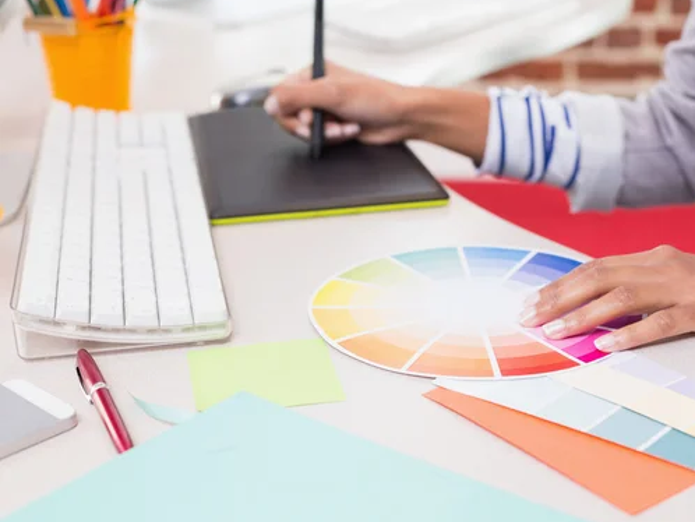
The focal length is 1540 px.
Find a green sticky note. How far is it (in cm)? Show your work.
Location: (265, 373)
Endpoints: (190, 373), (335, 373)
Apparent size = 335 - 190 = 145 px
Real size: about 8.3 cm
Depth = focal length * real size / apparent size = 1540 * 8.3 / 145 = 88.2 cm
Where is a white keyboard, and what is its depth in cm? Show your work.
Location: (119, 233)
Endpoints: (94, 110), (138, 342)
Apparent size = sqrt((138 - 94)^2 + (342 - 110)^2) = 236 px
Real size: about 15.1 cm
Depth = focal length * real size / apparent size = 1540 * 15.1 / 236 = 98.5 cm
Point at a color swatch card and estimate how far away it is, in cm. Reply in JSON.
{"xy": [611, 426], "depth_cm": 83.2}
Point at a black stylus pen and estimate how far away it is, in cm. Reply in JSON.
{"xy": [318, 74], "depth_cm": 120.3}
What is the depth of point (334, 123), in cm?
119.6
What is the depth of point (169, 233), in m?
1.00
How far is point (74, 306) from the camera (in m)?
0.89
